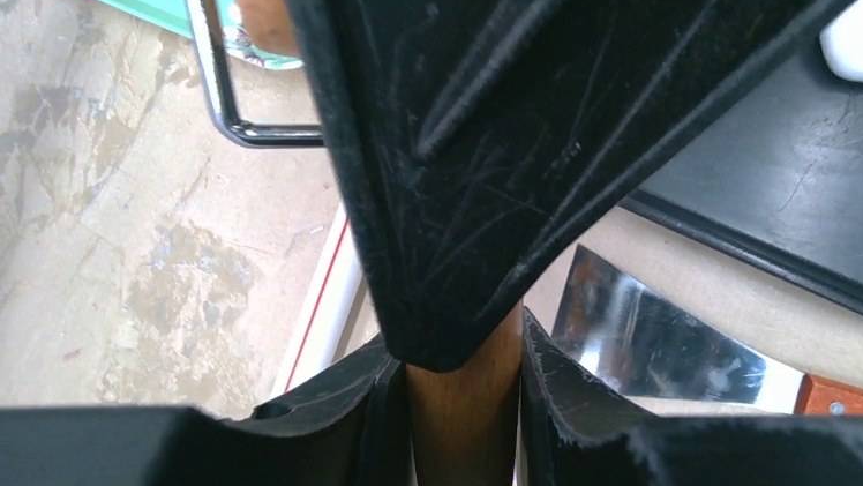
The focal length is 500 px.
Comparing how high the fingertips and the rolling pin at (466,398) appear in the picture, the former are higher.
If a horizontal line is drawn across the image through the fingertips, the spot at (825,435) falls below it.
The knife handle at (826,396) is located 0.195 m from the end effector's fingertips.
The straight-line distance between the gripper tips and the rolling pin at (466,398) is 0.053 m.
